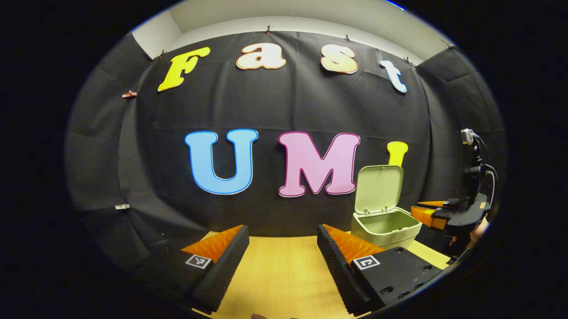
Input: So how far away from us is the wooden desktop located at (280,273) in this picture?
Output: 410mm
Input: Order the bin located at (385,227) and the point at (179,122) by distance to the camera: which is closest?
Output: the bin located at (385,227)
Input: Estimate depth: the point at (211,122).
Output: 551mm
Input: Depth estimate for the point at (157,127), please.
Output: 538mm
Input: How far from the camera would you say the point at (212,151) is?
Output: 559mm
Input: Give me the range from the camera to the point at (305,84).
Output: 556mm
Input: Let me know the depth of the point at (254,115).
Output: 557mm
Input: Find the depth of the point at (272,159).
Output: 575mm
